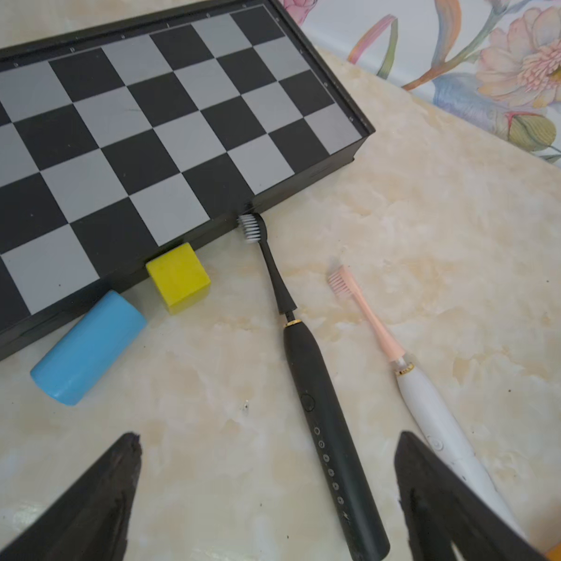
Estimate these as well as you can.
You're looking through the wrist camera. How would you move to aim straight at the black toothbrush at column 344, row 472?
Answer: right: 4.5 centimeters, down: 9.7 centimeters
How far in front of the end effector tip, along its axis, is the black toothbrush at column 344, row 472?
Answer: 5.6 centimeters
